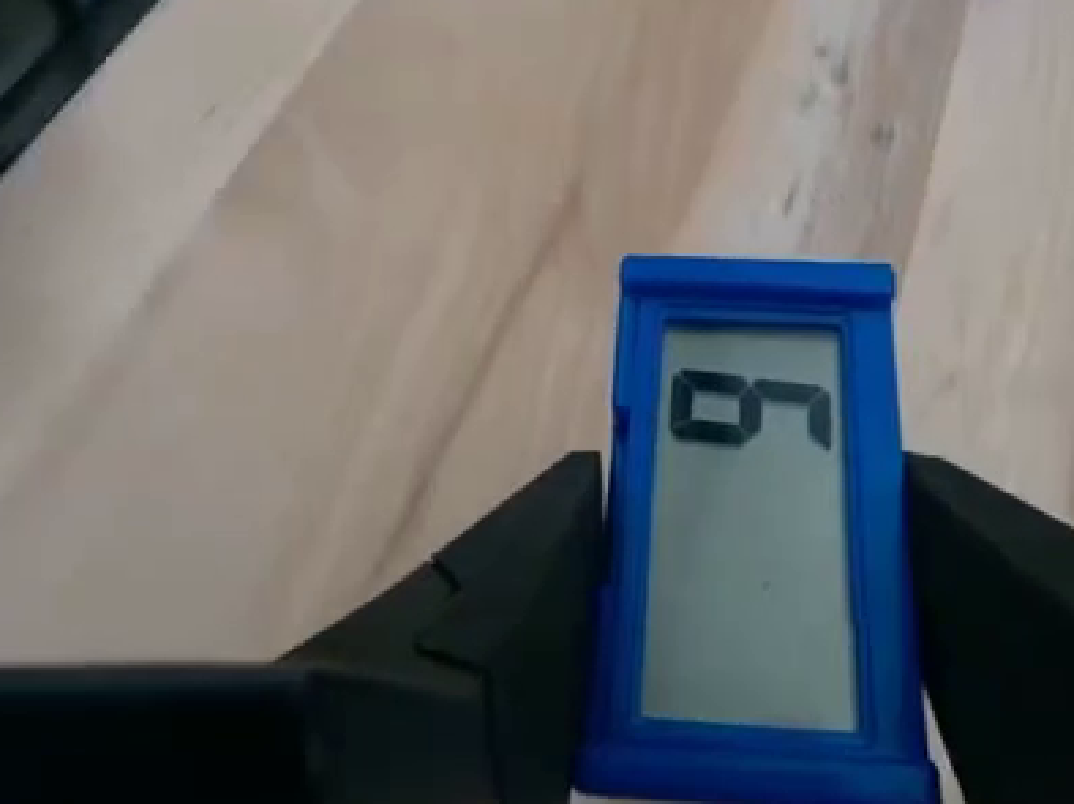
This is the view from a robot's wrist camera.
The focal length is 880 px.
Does a 50 millimeters opening suffice to grasp the grey display at (750, 666) across its width? Format: JSON
Answer:
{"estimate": true}
The grey display at (750, 666) — how long is it? (in mm) A rough figure will do. Format: JSON
Answer:
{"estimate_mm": 44}
Please give distance of the grey display at (750, 666) from the blue rectangle at (647, 756). (in mm) A rough figure will do. Format: JSON
Answer:
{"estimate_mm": 13}
